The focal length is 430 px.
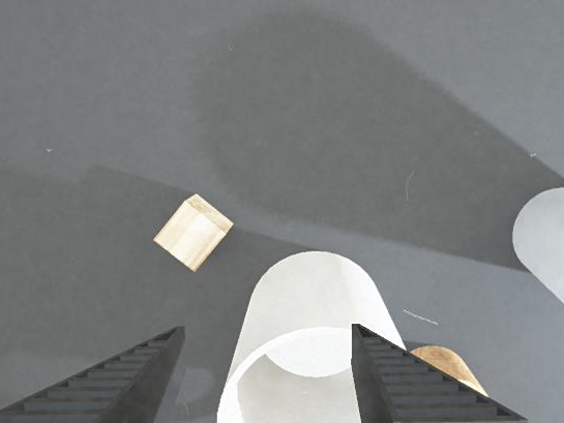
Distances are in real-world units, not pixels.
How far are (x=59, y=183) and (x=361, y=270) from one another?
0.189 m

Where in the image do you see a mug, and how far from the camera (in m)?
(306,367), 0.277 m

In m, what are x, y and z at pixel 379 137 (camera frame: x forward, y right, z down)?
(0.252, 0.057, -0.044)

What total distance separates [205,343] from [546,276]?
20.1cm

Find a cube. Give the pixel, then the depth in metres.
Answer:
[194, 232], 0.238 metres

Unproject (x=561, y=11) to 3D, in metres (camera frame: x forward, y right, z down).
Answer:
(0.235, 0.158, -0.113)

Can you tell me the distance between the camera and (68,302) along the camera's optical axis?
279 mm

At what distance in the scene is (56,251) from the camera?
274 millimetres

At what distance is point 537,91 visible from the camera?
0.244 meters

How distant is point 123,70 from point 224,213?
0.329 ft

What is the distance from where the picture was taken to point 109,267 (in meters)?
0.274

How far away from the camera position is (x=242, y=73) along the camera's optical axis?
9.81 inches

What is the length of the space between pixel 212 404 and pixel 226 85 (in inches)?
7.98

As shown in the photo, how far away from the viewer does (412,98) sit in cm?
24.8

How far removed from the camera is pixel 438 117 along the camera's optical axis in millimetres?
249

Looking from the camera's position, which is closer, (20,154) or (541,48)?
(541,48)

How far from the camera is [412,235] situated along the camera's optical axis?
0.262 m
